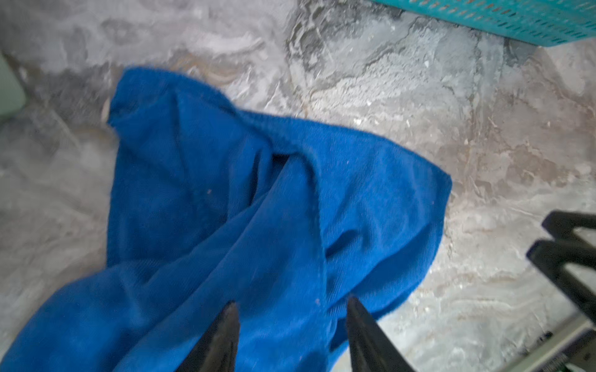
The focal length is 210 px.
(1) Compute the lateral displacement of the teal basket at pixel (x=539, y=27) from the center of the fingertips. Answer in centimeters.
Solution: 24.9 centimeters to the right
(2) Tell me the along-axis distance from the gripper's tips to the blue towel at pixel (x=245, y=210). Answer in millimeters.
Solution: 58 millimeters
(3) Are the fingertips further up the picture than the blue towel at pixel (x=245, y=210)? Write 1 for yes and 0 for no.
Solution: 0
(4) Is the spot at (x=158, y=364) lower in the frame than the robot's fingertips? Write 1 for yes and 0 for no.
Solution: 1
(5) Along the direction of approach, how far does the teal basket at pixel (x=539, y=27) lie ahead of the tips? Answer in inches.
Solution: 7.5 inches
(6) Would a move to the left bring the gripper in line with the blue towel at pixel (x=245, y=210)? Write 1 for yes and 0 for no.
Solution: 1
